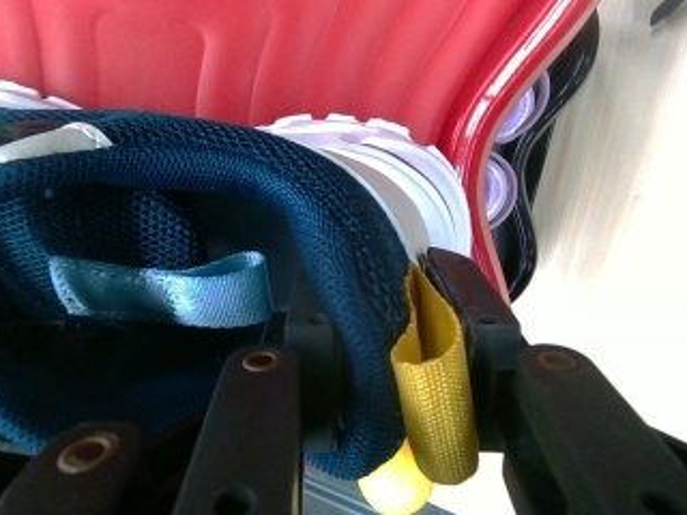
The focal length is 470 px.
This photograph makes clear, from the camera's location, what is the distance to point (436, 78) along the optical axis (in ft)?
0.591

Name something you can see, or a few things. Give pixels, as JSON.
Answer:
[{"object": "navy sneaker", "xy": [151, 239]}]

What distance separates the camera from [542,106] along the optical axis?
0.332 m

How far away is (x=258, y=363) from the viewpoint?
0.241 ft

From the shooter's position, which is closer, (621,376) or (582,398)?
(582,398)

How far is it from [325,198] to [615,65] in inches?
17.10

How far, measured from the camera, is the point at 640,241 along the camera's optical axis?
1.407ft

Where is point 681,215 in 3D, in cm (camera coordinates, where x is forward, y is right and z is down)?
(41.2, 29.9, -3.7)

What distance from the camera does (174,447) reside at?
0.064 metres

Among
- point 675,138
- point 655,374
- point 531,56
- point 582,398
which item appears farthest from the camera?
point 655,374

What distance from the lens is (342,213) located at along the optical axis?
0.086m

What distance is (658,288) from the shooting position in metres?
0.430

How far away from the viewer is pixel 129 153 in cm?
8.4

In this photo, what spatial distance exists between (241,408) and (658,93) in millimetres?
473

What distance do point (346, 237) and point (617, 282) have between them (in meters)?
0.444

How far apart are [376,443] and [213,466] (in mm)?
36

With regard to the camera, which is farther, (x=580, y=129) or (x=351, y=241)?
(x=580, y=129)

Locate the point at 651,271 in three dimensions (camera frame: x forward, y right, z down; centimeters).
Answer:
(43.0, 28.5, 1.3)
